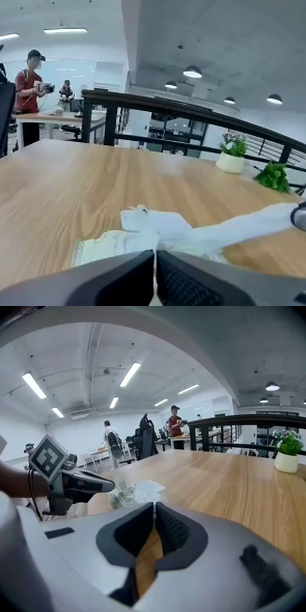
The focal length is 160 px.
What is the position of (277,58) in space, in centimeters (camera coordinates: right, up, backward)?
(351.8, 282.9, -353.4)

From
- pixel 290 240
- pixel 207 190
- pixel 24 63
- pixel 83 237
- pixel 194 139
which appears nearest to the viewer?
pixel 83 237

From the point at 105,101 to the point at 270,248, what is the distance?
0.918 m

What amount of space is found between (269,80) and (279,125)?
1.690 meters

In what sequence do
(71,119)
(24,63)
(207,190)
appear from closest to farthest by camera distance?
(207,190)
(71,119)
(24,63)

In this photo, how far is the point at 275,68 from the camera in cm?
396.5

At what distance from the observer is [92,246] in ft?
0.498

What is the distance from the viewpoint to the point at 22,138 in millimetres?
1563

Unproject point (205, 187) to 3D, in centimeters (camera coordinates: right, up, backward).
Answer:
(16.8, -10.6, -47.2)

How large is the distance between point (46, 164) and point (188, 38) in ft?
16.304

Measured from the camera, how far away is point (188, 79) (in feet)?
19.991

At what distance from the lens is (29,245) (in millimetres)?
164

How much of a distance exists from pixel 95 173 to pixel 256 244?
1.409 feet

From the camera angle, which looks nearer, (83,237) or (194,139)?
(83,237)

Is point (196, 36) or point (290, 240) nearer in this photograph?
point (290, 240)

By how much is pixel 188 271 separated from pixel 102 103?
2.977 ft

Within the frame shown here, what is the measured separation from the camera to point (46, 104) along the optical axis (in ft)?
12.991

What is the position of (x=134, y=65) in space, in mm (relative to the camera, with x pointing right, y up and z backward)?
(-493, 2380, -3992)

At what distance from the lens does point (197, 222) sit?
0.291 m

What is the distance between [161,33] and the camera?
3848 millimetres

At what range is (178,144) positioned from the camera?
40.15 inches

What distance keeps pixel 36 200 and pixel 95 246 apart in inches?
8.00

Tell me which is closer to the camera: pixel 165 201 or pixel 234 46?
pixel 165 201
